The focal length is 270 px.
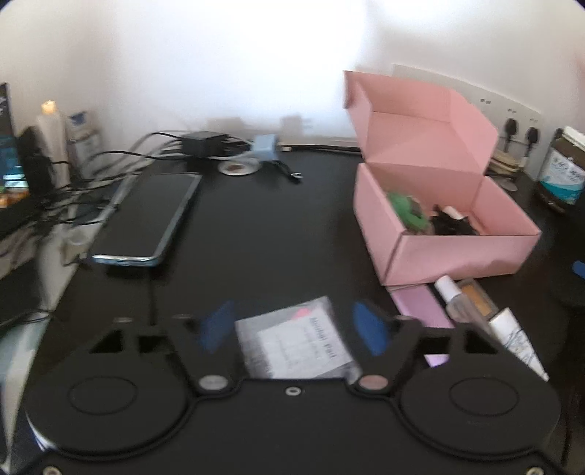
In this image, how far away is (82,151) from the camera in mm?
381

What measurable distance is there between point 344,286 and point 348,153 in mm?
280

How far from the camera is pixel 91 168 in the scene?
408mm

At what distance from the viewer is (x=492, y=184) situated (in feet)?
0.849

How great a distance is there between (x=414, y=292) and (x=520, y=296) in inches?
5.27

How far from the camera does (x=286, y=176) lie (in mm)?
359

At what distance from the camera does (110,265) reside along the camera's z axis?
0.222 m

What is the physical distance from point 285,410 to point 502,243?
230 millimetres

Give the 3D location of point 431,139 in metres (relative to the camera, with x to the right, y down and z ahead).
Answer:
(0.173, -0.123, 0.294)

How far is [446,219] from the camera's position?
239 mm

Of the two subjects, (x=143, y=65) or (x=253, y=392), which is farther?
(x=143, y=65)

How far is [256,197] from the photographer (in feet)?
1.038

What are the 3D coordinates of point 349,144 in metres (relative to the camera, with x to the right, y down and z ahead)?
(0.100, -0.167, 0.458)

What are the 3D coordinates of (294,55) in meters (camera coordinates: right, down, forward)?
(0.003, -0.292, 0.367)

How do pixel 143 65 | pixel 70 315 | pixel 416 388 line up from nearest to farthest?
pixel 416 388 → pixel 70 315 → pixel 143 65

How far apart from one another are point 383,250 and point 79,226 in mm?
397

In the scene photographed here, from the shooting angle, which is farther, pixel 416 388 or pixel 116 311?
pixel 116 311

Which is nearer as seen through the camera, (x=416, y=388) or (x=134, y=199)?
(x=416, y=388)

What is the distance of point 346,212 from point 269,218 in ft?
0.281

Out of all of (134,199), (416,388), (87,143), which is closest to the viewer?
(416,388)

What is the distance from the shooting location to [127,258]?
0.683 feet

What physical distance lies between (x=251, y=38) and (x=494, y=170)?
50.5 centimetres

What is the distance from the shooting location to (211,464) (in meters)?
0.035
